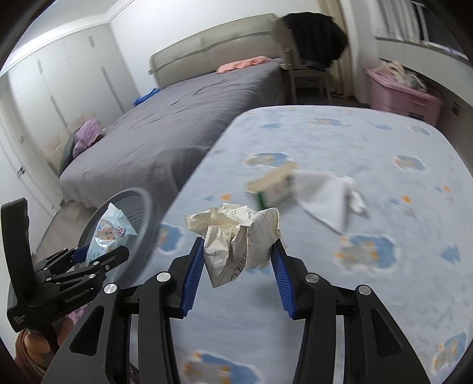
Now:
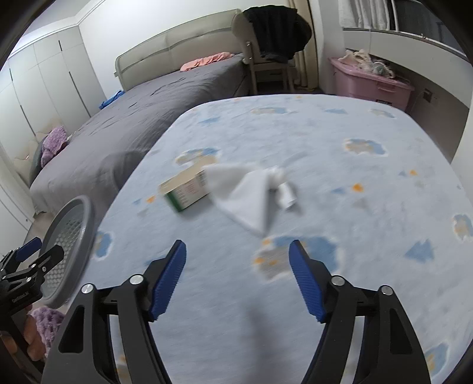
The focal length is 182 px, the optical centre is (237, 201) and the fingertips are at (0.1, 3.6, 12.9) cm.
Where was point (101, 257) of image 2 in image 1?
[169, 251]
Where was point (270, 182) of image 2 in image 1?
[346, 190]
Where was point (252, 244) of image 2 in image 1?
[333, 241]
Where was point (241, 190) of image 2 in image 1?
[325, 194]
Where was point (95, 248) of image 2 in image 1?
[159, 242]
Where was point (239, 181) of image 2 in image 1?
[320, 186]
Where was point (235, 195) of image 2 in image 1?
[319, 199]
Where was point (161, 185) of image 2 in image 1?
[247, 183]
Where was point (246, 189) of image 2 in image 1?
[328, 194]
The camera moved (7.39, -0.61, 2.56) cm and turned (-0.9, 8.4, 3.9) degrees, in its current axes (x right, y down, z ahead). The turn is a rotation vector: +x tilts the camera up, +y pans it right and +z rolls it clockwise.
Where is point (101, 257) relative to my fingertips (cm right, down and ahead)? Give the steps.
Same point in image 1: (169, 251)
Lens distortion: too large to triangulate
Depth ≈ 21.0 cm
Right of the camera ≈ -20.7 cm
Down from the camera ≈ 8.4 cm
Offset = (right, down, depth) − fingertips = (-20.7, 8.4, 21.0) − (0.1, 3.6, 12.9) = (-20.8, 4.8, 8.1) cm
If I closed now, would that point be between the fingertips? no
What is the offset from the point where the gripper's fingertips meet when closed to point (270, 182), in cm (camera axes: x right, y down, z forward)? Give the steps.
Same point in image 1: (346, 190)
Lens distortion: too large to triangulate
Depth ≈ 20.6 cm
Right of the camera = (x − centre x) × depth / focal length = (270 − 237) × 20.6 / 182 = 3.7 cm
Down from the camera = (y − centre y) × depth / focal length = (182 − 201) × 20.6 / 182 = -2.2 cm
Offset = (right, down, depth) − fingertips = (3.7, -2.2, 20.6) − (0.1, 3.6, 12.9) = (3.6, -5.8, 7.7) cm
If I closed now, would that point be between the fingertips? no
